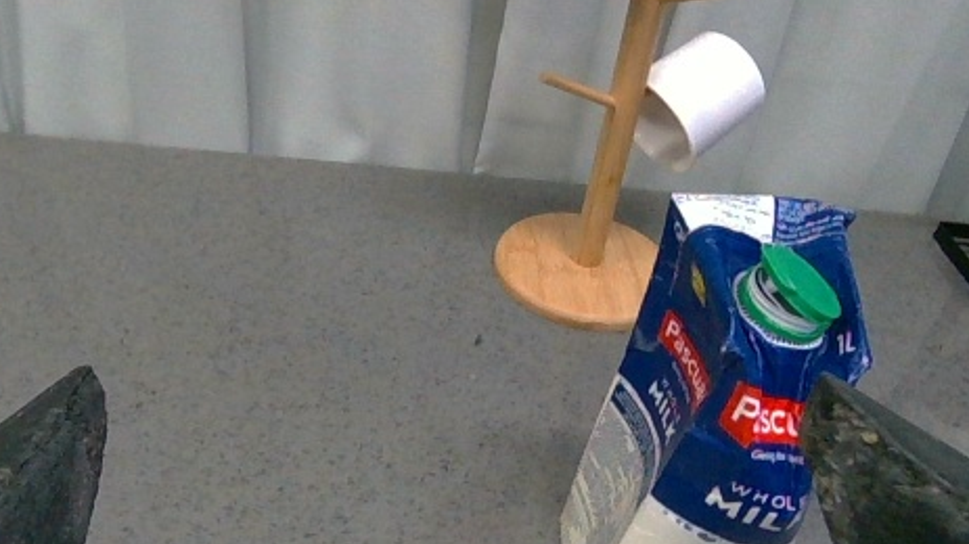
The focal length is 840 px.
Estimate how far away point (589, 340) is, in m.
0.550
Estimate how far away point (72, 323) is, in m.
0.533
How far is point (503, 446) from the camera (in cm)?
46.8
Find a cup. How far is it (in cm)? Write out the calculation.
Pixel: (708, 86)
Opposite edges: (659, 61), (724, 135)
Span in pixels = sqrt((724 - 659)^2 + (135 - 61)^2) = 98 px
Actual span: about 6.3 cm
Depth = focal length * actual span / span in pixels = 840 * 6.3 / 98 = 54.0 cm
